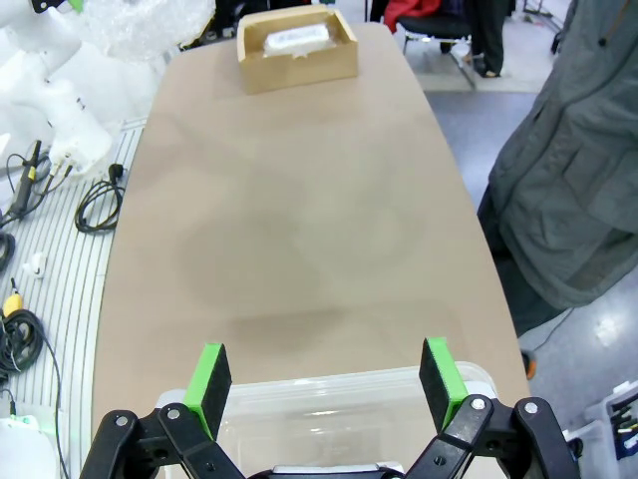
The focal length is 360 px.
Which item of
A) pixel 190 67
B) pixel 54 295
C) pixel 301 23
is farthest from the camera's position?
pixel 190 67

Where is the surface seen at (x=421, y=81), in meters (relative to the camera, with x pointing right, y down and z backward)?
(0.661, -1.077, -2.148)

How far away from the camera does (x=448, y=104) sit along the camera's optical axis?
202.8 cm

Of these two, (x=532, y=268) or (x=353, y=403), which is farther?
(x=532, y=268)

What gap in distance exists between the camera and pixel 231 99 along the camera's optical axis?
72.1 cm

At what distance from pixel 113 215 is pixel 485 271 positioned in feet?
2.55

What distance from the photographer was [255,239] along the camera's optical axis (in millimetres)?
536

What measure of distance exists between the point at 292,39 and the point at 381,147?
35.8 centimetres

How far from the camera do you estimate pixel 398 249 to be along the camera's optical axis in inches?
19.99

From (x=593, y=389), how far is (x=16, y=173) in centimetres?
232.5

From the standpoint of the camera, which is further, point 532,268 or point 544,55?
point 544,55

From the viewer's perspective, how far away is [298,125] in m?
0.66

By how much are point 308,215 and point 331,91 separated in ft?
1.03

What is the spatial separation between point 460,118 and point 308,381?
6.680ft

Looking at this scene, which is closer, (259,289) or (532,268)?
(259,289)

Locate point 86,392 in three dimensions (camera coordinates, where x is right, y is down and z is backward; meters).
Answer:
(-0.447, 0.279, -0.554)

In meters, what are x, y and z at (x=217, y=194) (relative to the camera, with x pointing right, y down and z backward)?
(-0.170, -0.087, -0.587)

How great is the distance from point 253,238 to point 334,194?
143mm

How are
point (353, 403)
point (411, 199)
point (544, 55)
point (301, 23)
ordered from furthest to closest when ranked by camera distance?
point (544, 55)
point (301, 23)
point (411, 199)
point (353, 403)

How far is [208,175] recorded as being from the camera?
61.3 centimetres

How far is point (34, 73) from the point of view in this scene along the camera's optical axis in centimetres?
57.8

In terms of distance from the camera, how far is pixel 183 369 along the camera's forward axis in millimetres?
443

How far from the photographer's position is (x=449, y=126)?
192.7 centimetres
